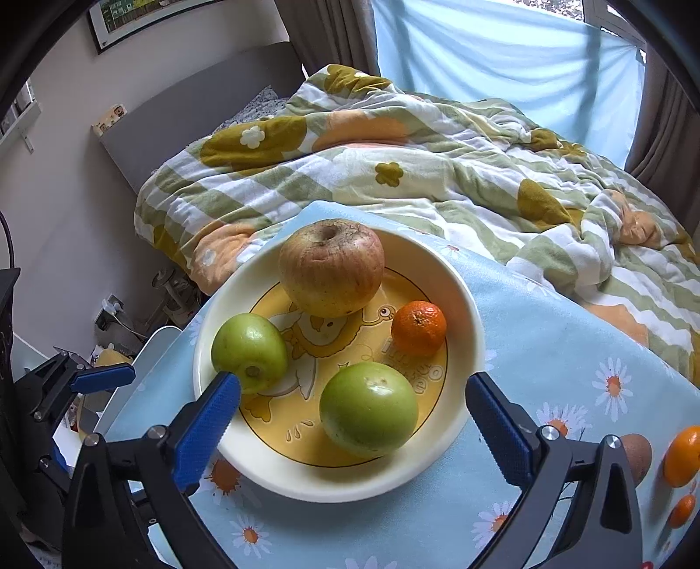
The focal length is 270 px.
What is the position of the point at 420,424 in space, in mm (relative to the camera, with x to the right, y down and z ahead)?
(44, 78, 150)

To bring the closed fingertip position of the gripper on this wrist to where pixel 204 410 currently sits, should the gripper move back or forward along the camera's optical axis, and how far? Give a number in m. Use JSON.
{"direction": "back", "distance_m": 0.050}

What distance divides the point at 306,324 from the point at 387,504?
0.476 feet

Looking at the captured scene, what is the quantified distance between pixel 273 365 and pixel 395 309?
3.83 inches

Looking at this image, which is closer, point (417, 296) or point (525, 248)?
point (417, 296)

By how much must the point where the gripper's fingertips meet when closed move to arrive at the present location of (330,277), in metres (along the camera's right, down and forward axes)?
(-0.013, -0.049, 0.027)

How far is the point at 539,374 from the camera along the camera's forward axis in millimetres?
157

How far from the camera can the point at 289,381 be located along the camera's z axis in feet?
0.604

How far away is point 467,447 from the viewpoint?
0.144 metres

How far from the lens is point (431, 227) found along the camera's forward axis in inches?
17.11

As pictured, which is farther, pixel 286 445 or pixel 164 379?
pixel 164 379

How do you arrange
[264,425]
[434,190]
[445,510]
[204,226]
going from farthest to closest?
1. [204,226]
2. [434,190]
3. [264,425]
4. [445,510]

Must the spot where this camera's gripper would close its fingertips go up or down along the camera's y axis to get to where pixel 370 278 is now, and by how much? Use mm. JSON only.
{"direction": "up", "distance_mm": 49}

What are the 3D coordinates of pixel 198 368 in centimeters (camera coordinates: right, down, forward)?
(-11.1, 5.0, 16.9)

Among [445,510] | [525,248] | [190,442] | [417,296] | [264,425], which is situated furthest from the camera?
[525,248]

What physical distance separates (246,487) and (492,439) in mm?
169

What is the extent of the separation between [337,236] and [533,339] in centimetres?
16.7

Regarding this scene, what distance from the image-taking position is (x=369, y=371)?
13.3 cm

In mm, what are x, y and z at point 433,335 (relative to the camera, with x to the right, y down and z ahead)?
(50, 22, 156)

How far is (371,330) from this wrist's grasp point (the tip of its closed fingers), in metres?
0.069

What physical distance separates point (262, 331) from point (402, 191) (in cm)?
50.7

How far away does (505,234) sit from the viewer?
0.461 metres

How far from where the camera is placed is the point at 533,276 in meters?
0.317

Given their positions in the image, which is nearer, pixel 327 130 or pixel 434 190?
pixel 434 190

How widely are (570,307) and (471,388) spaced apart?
0.163 meters

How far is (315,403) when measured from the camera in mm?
172

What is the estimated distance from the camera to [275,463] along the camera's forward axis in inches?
5.60
